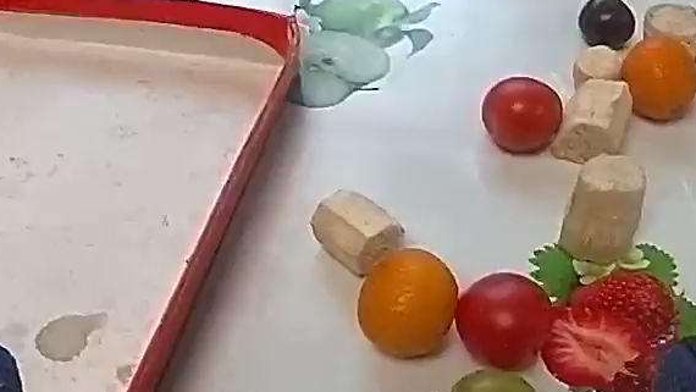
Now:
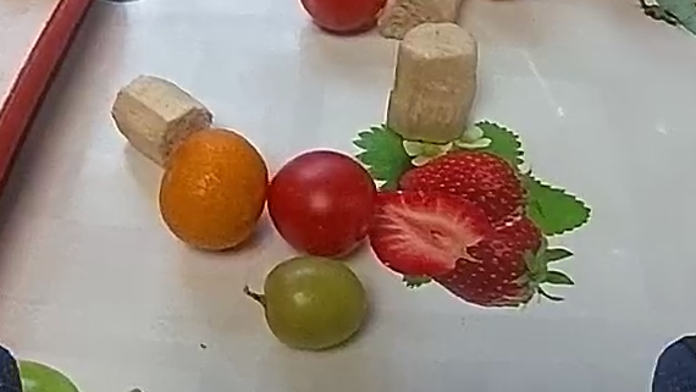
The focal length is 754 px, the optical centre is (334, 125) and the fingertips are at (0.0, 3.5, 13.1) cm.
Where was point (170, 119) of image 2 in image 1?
[369, 234]
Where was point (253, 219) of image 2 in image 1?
[443, 332]
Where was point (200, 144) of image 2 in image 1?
[402, 263]
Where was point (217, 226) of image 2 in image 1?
[412, 338]
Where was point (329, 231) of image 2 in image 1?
[511, 347]
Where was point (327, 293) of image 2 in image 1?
out of view
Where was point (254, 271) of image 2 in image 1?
[441, 379]
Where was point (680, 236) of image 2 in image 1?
out of view
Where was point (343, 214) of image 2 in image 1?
[524, 331]
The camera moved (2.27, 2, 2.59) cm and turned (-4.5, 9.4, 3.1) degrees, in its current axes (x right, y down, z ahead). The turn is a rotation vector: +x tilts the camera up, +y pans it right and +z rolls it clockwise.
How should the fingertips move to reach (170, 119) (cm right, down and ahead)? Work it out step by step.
Same point in image 1: (369, 234)
Lens distortion: small
With the camera's turn undone = (369, 234) rotated by (4.5, -9.4, -3.1) degrees = (249, 176)
Parallax in x = 249 - 170 = 79 px
Pixels from centre = 249 - 334 = -85 px
Depth = (focal length · move right - pixels from centre · move ahead) / parallax = (754 · 2.27 - (-85) · 2.59) / 79 = (1711.58 - (-220.15)) / 79 = 1931.73 / 79 = 24.5 cm
Right of the camera = (x - centre x) · depth / focal length = (170 - 334) · 24.5 / 754 = -5.3 cm
Down from the camera = (y - centre y) · depth / focal length = (119 - 125) · 24.5 / 754 = -0.2 cm
From the fingertips = (right, down, depth) - fingertips = (-5.3, -0.2, 24.5) - (0.0, 3.5, 13.1) = (-5.3, -3.7, 11.4) cm
Between the fingers? no
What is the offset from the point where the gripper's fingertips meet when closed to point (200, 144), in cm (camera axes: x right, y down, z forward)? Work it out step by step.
Same point in image 1: (402, 263)
Lens distortion: small
With the camera's turn undone = (402, 263) rotated by (4.5, -9.4, -3.1) degrees = (284, 202)
Parallax in x = 284 - 200 = 84 px
Pixels from centre = 284 - 334 = -50 px
Depth = (focal length · move right - pixels from centre · move ahead) / parallax = (754 · 2.27 - (-50) · 2.59) / 84 = (1711.58 - (-129.5)) / 84 = 1841.08 / 84 = 21.9 cm
Right of the camera = (x - centre x) · depth / focal length = (200 - 334) · 21.9 / 754 = -3.9 cm
Down from the camera = (y - centre y) · depth / focal length = (144 - 125) · 21.9 / 754 = 0.6 cm
From the fingertips = (right, down, depth) - fingertips = (-3.9, 0.6, 21.9) - (0.0, 3.5, 13.1) = (-3.9, -2.9, 8.8) cm
Between the fingers? no
